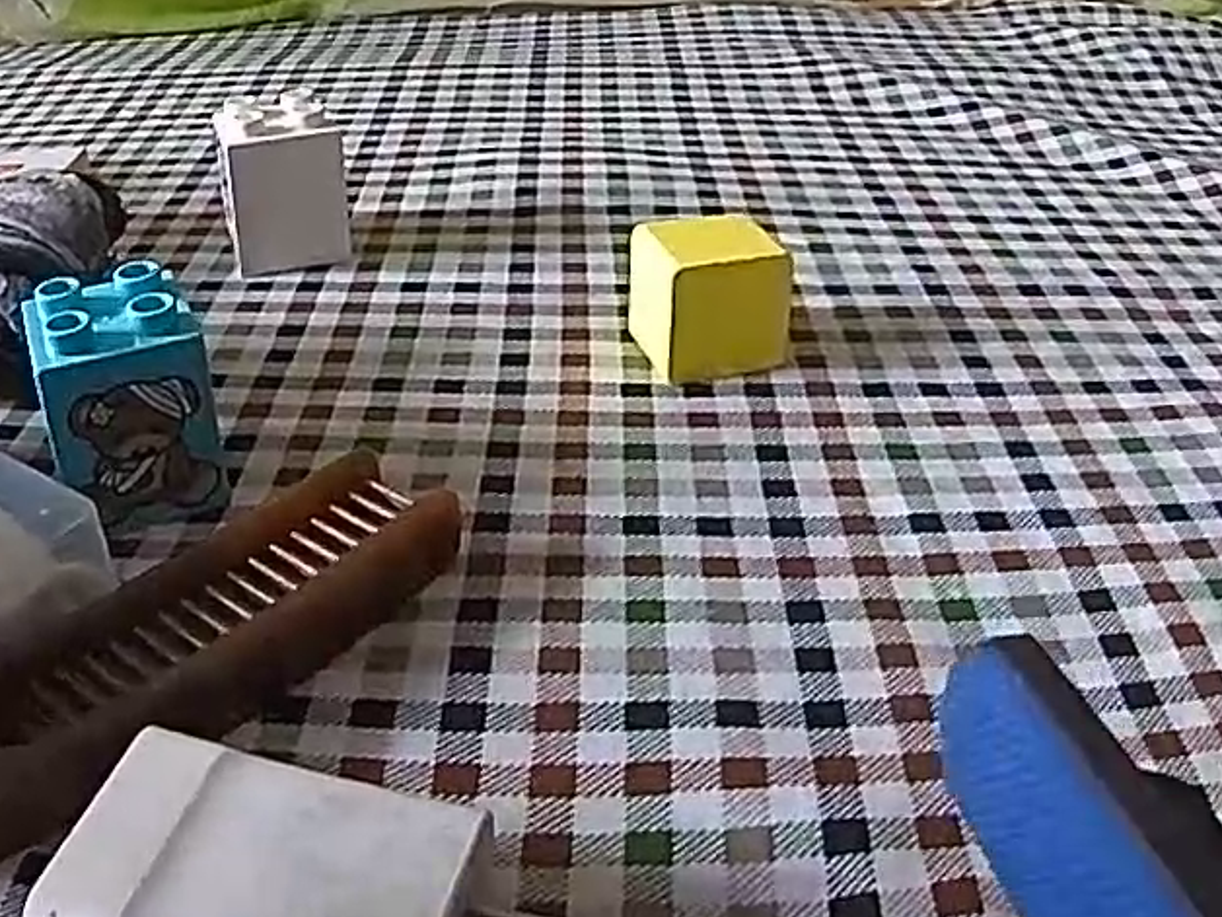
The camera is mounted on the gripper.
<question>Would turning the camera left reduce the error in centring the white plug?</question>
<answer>yes</answer>
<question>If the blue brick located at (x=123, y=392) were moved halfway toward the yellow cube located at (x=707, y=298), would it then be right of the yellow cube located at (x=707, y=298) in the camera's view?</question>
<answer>no</answer>
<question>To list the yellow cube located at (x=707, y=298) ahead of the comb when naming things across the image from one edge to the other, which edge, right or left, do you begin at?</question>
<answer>right</answer>
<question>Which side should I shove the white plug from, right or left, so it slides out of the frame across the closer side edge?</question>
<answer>right</answer>
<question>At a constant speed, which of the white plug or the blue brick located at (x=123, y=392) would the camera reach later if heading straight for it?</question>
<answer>the blue brick</answer>
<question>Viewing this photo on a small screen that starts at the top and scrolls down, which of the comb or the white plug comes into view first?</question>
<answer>the comb</answer>
